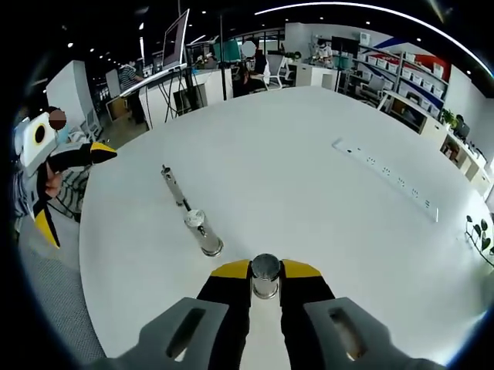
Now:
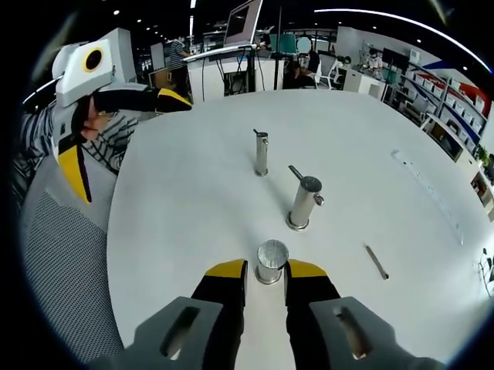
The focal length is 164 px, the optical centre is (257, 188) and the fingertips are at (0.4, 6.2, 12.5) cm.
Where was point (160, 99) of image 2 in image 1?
[93, 154]
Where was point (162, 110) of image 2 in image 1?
[97, 161]
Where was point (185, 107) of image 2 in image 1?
[113, 155]
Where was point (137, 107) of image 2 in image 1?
[79, 163]
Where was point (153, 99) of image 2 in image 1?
[88, 154]
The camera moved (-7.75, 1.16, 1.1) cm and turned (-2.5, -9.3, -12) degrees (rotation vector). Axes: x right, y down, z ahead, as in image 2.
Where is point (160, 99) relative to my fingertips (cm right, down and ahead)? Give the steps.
Match in image 1: (93, 154)
Lens distortion: too large to triangulate
Estimated depth ≈ 14.4 cm
Right of the camera ≈ -11.1 cm
Down from the camera ≈ -10.3 cm
Offset = (right, down, depth) - fingertips = (-11.1, -10.3, 14.4) - (0.4, 6.2, 12.5) = (-11.5, -16.5, 1.9) cm
Between the fingers? no
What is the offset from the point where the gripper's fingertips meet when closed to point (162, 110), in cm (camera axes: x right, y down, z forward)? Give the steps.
Match in image 1: (97, 161)
Lens distortion: too large to triangulate
Estimated depth ≈ 15.5 cm
Right of the camera ≈ -11.3 cm
Down from the camera ≈ -9.3 cm
Offset = (right, down, depth) - fingertips = (-11.3, -9.3, 15.5) - (0.4, 6.2, 12.5) = (-11.7, -15.5, 3.0) cm
Between the fingers? no
